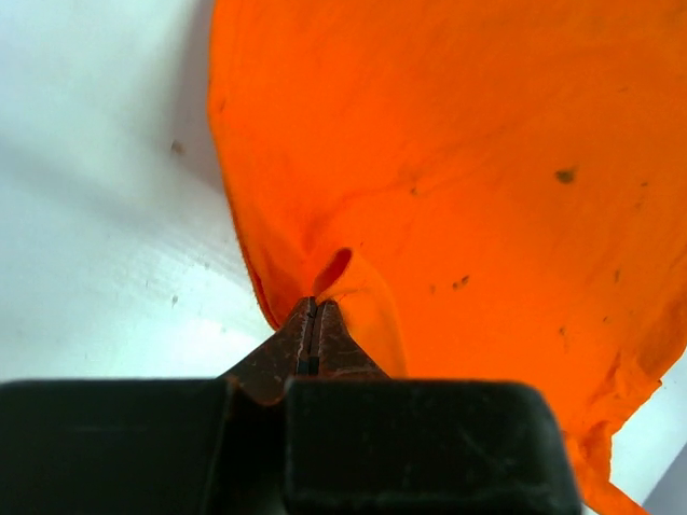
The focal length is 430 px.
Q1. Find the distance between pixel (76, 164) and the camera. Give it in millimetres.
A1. About 186mm

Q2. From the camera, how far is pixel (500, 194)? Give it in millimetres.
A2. About 308mm

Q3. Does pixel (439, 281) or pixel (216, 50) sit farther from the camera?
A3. Pixel (439, 281)

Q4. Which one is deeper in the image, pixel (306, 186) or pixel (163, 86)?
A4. Pixel (306, 186)

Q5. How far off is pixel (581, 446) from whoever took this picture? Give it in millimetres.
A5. About 480mm

